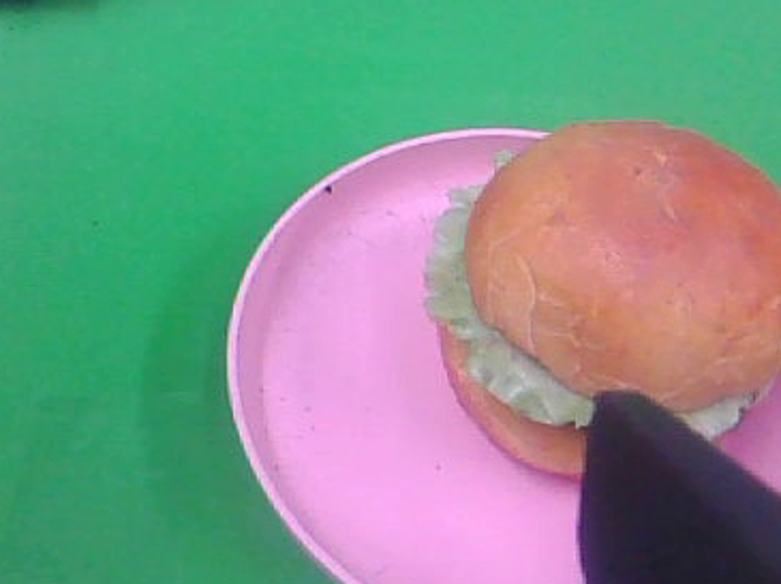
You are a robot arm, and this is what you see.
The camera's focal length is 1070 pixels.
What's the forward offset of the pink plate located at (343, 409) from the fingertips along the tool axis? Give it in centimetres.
22.5

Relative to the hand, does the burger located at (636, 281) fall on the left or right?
right

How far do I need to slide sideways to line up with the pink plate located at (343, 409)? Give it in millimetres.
right: 22

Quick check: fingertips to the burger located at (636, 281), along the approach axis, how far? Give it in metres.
0.175

